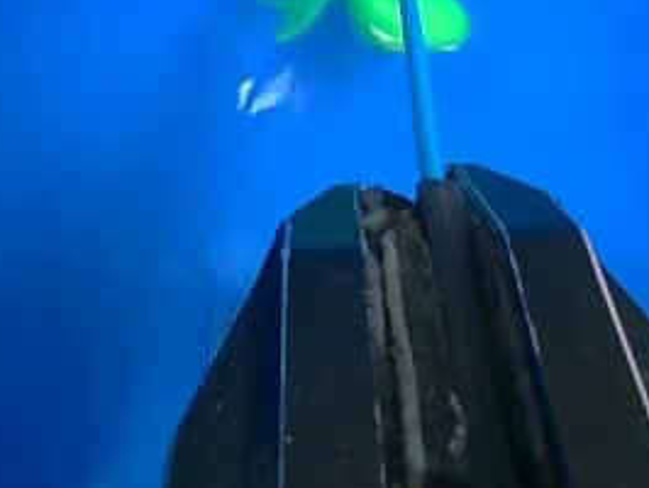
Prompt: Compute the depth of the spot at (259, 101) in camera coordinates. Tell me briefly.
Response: Looks like 165 mm.

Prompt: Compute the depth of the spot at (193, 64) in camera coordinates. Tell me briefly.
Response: Looks like 161 mm.

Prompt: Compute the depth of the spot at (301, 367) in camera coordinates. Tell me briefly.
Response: Looks like 66 mm.

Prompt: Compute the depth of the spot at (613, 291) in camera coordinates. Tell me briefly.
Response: Looks like 70 mm.

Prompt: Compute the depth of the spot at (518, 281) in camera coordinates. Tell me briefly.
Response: Looks like 70 mm.

